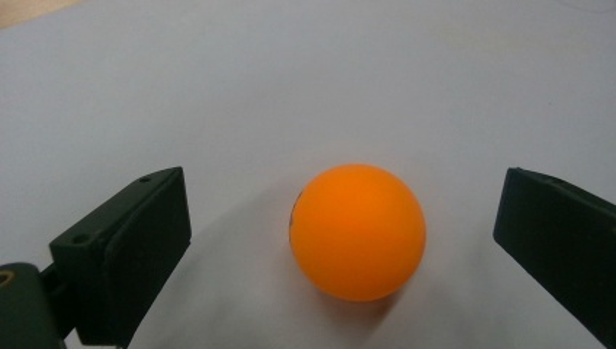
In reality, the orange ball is 37 mm wide.
